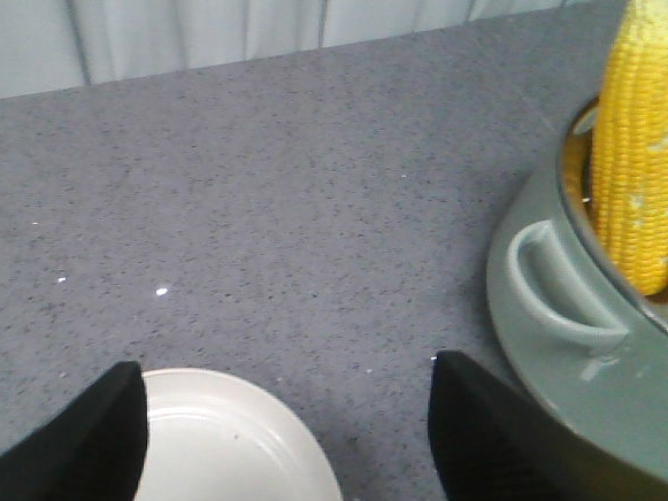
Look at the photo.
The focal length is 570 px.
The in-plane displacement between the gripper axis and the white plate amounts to 1.0 inches to the left and 6.9 inches down.
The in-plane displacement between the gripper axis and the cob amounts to 7.2 inches to the right and 0.8 inches up.
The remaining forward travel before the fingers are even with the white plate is 6.4 inches.
